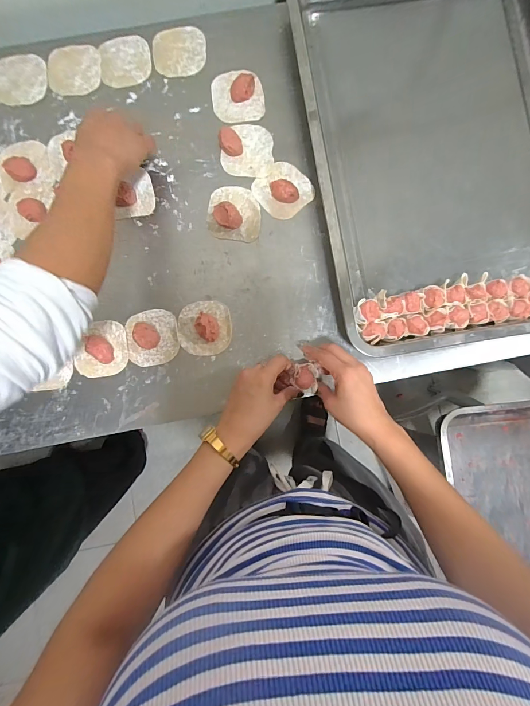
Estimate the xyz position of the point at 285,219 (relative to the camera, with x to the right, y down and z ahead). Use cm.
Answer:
(3.0, -19.7, 49.6)

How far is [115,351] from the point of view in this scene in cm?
47.8

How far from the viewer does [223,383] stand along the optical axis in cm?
48.2

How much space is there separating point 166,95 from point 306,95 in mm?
214

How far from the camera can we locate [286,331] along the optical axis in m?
0.490

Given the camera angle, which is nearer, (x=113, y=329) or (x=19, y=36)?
(x=113, y=329)

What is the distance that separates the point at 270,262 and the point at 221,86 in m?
0.284

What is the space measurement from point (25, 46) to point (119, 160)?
0.390 metres

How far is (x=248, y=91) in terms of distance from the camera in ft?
1.648

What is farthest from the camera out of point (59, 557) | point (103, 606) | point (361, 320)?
point (59, 557)

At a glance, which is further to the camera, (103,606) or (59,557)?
(59,557)

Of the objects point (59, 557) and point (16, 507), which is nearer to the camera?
point (16, 507)

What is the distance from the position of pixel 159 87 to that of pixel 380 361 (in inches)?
20.82

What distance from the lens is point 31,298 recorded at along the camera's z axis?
0.895 ft

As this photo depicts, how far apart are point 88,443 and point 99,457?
367 mm

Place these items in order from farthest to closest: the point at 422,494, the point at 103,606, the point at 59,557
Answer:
1. the point at 59,557
2. the point at 422,494
3. the point at 103,606

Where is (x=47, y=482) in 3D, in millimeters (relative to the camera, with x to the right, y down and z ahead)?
(-382, 229, 591)

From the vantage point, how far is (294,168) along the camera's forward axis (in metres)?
0.502

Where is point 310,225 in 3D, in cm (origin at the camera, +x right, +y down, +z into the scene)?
(6.8, -19.0, 50.0)

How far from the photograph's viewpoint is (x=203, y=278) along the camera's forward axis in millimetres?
487

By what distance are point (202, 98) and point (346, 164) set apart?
23.9 cm

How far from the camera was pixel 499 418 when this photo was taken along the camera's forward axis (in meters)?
0.812

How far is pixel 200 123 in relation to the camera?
50.2 cm
